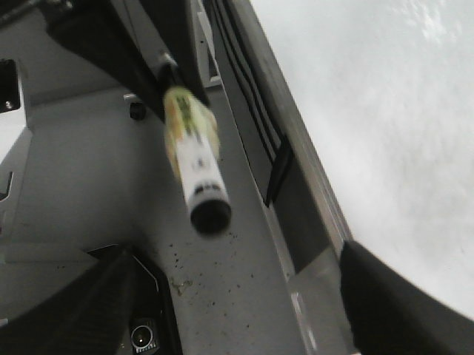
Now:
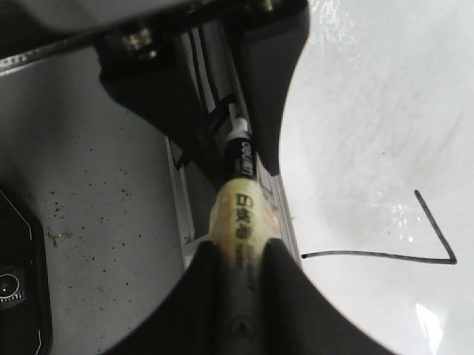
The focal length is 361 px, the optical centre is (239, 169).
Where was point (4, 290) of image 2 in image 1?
[140, 341]
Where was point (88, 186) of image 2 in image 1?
[199, 235]
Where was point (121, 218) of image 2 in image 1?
[232, 261]
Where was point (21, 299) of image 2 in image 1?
[155, 348]
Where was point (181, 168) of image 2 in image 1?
[270, 204]
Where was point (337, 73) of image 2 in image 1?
[374, 90]
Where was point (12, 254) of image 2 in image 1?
[143, 306]
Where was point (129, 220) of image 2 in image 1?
[239, 262]
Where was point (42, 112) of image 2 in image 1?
[154, 176]
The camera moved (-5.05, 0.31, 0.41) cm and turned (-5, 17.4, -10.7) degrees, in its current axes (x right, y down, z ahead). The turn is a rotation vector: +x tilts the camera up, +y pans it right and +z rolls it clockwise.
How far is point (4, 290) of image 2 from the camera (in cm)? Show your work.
Same point in image 1: (140, 341)
Lens distortion: small
Corrected for the turn = (140, 341) rotated by (5, -17.4, 10.7) degrees = (-19, 293)
Shift in x = -19 - 4 = -23 px
Pixels from centre = -19 - 239 = -258 px
Depth = (focal length × move right - pixels from centre × move ahead) / shift = (361 × (-5.05) - (-258) × 0.41) / (-23) = (-1823.05 - (-105.78)) / (-23) = -1717.27 / (-23) = 74.7 cm
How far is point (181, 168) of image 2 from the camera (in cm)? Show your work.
Same point in image 1: (270, 204)
Lens distortion: small
Corrected for the turn = (270, 204) rotated by (5, -17.4, 10.7) degrees = (155, 168)
Shift in x = 155 - 181 = -26 px
Pixels from centre = 155 - 239 = -84 px
Depth = (focal length × move right - pixels from centre × move ahead) / shift = (361 × (-5.05) - (-84) × 0.41) / (-26) = (-1823.05 - (-34.44)) / (-26) = -1788.61 / (-26) = 68.8 cm
